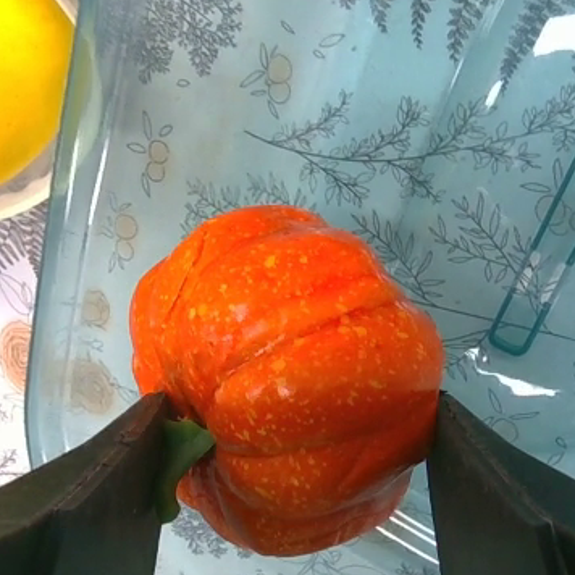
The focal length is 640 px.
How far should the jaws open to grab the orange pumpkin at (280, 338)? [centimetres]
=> 5.7 centimetres
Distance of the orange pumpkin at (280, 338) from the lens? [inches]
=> 4.6 inches
